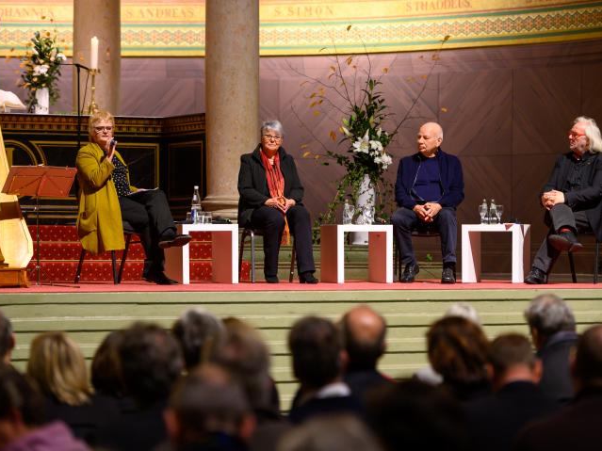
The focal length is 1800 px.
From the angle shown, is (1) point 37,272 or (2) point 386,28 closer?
(1) point 37,272

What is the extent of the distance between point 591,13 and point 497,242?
2.73 meters

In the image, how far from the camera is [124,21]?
2240 cm

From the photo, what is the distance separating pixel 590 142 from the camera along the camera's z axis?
13407 millimetres

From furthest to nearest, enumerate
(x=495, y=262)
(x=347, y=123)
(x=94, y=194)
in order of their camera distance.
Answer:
(x=495, y=262), (x=347, y=123), (x=94, y=194)

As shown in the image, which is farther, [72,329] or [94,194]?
[94,194]

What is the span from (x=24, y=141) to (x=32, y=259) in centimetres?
243

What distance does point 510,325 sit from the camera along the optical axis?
11196 millimetres

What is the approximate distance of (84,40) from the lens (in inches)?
767

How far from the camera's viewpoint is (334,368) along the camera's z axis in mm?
5179

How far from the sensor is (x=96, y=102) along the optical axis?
19.4m

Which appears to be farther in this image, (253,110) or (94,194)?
(253,110)

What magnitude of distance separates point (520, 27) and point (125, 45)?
5074mm

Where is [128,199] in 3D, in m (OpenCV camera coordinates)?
(-1.24, -0.19, 12.91)

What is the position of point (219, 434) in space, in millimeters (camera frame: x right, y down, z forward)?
(-167, 430, 3701)

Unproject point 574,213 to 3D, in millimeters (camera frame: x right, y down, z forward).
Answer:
(1990, -89, 13087)

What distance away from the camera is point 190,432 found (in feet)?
12.2

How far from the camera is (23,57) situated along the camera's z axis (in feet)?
70.6

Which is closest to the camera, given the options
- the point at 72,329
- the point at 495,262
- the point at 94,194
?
the point at 72,329

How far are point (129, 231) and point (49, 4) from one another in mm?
10204

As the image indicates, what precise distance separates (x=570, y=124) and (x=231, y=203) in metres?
4.77

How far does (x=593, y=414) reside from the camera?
175 inches

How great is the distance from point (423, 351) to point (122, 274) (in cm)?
440
